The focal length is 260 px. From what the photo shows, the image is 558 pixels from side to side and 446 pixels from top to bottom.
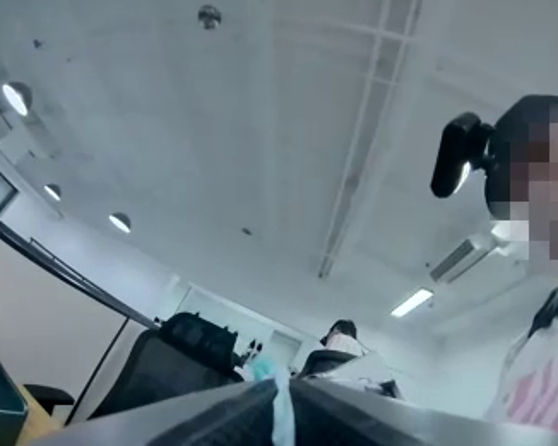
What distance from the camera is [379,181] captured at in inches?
110.87

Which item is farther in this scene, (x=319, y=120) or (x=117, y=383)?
(x=319, y=120)

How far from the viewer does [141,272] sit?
17.376 feet

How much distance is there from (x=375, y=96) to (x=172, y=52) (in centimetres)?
223.9

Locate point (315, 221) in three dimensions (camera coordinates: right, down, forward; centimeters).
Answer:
(54.7, -3.1, 383.1)

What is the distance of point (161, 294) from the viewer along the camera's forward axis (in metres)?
5.14

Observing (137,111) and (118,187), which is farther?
(118,187)

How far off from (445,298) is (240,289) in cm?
381.0

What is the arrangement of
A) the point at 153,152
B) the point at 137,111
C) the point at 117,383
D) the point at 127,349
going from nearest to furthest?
the point at 117,383 → the point at 127,349 → the point at 137,111 → the point at 153,152

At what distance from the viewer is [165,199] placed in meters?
4.79

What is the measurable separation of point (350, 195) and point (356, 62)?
155.7cm

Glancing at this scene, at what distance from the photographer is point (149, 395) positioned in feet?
2.65

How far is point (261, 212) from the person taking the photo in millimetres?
4170

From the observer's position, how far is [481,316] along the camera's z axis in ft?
11.19

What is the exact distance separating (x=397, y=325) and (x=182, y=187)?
4.97 m

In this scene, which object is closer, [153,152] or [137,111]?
[137,111]

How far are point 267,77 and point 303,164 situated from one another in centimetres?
109.5

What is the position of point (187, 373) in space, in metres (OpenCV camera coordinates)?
(-0.380, 0.612, 0.918)

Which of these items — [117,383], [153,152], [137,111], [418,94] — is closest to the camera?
[117,383]

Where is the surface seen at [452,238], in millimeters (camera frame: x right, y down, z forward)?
(2169, 149, 2882)

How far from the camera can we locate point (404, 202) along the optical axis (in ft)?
9.55

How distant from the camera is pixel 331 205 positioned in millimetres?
3473

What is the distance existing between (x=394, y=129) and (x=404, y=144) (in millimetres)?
222
